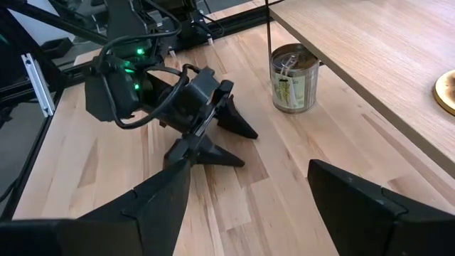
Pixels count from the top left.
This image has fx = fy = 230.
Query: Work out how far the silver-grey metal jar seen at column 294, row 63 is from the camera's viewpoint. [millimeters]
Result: around 352 millimeters
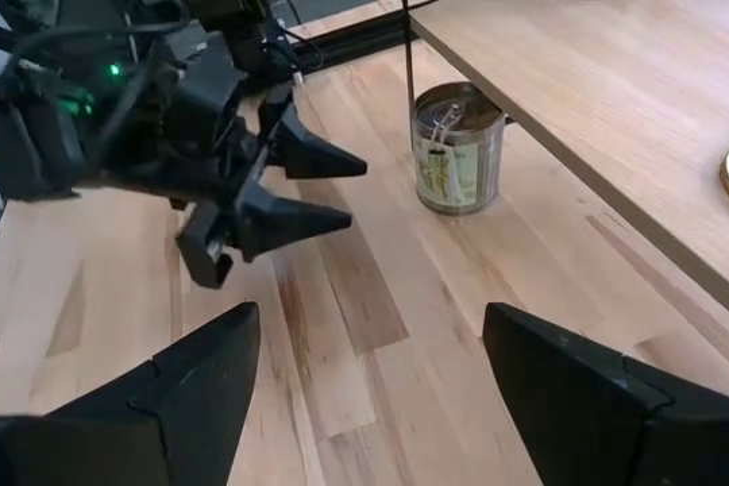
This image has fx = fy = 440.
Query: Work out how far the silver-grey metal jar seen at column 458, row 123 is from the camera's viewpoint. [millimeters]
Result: around 350 millimeters
